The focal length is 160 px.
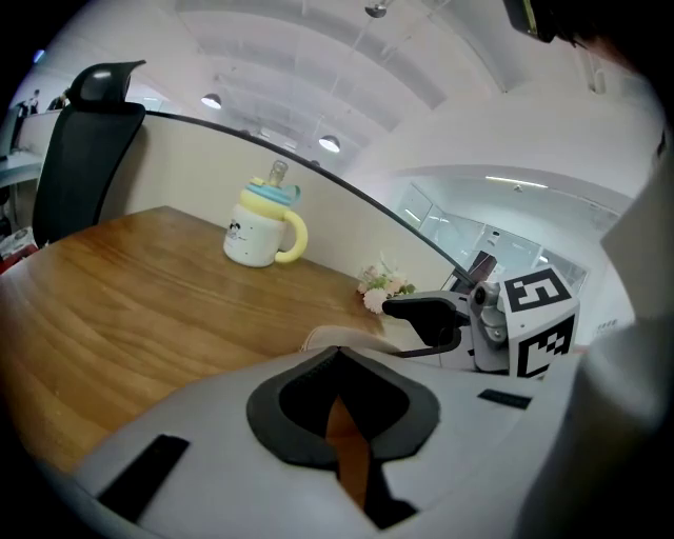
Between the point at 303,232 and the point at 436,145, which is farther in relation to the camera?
the point at 436,145

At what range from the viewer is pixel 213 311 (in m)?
0.17

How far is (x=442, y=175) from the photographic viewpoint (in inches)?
70.31

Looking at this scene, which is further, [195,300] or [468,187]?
[468,187]

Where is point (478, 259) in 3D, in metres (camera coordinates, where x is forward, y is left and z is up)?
(1.085, -1.190, 0.077)

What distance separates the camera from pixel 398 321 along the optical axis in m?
0.40

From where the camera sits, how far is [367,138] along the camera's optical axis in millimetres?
3567

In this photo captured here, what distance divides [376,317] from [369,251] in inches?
10.38

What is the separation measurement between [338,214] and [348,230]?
0.200 ft

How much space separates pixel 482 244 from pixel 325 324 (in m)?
3.70

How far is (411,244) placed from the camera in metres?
0.61

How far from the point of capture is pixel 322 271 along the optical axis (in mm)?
478

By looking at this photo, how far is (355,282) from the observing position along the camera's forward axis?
52.0cm

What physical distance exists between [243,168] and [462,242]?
3916mm

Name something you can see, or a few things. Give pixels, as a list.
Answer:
- black office chair (84, 146)

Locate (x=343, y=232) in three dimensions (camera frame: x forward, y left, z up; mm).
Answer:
(508, -19, 119)

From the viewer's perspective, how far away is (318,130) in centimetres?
380.1

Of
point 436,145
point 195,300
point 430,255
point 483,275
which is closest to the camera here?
point 195,300
